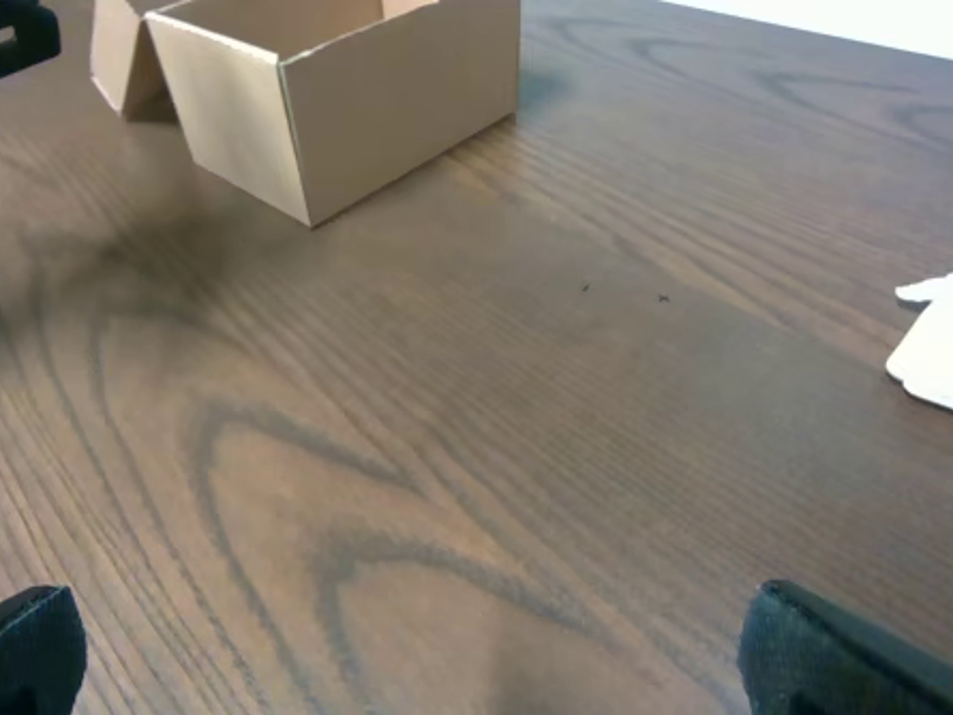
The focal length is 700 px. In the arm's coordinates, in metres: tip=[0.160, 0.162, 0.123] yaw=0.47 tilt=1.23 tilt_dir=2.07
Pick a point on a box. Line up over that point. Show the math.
Box: at (330, 88)
Going straight down, the gripper lands: below the image
Error right in the image ~ -0.047 m
Error up in the image ~ 0.329 m
Image right, in the arm's axes = (cos(yaw), sin(yaw)) = (cos(0.47), sin(0.47)) = (0.892, 0.453)
Image up, in the arm's axes = (-sin(yaw), cos(yaw)) = (-0.453, 0.892)
Move = error right * image right + error up * image up = -0.047 * (0.892, 0.453) + 0.329 * (-0.453, 0.892) = (-0.191, 0.272) m
New position = tip + move = (0.160, 0.162) + (-0.191, 0.272) = (-0.031, 0.434) m
Distance to move = sqrt((-0.191)**2 + 0.272**2) = 0.332 m
Already lined up (within 0.02 m)? 0.332 >= 0.02, so no
